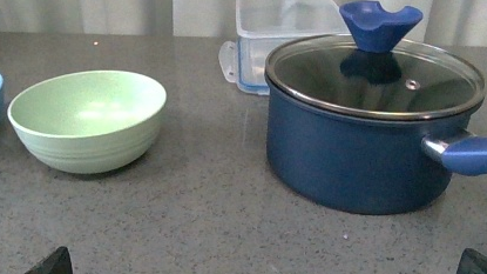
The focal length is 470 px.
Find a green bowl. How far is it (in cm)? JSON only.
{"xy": [90, 120], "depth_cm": 47.1}
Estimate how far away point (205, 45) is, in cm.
71.0
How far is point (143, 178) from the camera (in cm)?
40.8
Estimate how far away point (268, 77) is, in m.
0.372
